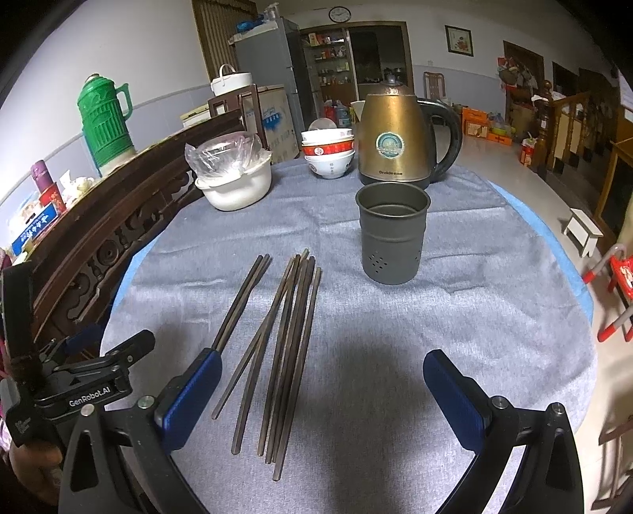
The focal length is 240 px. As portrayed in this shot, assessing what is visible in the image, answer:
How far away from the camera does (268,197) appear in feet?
1.68

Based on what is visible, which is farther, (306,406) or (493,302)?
(493,302)

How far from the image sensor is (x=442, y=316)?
24.4cm

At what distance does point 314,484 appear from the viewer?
5.95 inches

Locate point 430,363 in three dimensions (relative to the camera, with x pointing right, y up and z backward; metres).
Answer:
(0.051, -0.039, -0.099)

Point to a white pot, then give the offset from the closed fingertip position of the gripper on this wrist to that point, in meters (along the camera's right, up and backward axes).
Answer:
[235,186], offset (-0.169, 0.222, -0.310)

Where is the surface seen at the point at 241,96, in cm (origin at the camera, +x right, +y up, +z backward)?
(-51.7, 120.2, -120.4)

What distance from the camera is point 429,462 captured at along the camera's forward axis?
0.15m

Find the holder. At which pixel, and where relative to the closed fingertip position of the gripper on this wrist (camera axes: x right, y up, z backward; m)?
(393, 233), offset (0.072, 0.082, -0.105)

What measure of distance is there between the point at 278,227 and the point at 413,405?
344mm

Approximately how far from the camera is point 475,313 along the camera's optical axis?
236 millimetres

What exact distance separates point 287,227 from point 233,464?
0.36 metres

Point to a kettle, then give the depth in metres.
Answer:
(393, 142), 0.371 metres

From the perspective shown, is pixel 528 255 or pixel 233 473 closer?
pixel 233 473

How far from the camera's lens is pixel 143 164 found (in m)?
0.43

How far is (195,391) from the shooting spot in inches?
3.14

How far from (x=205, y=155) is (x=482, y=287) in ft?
1.71

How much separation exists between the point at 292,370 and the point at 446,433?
16.1 cm

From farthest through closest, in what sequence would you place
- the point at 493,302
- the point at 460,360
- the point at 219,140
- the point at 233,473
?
the point at 219,140, the point at 493,302, the point at 460,360, the point at 233,473

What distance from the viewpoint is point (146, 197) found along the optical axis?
18.43 inches
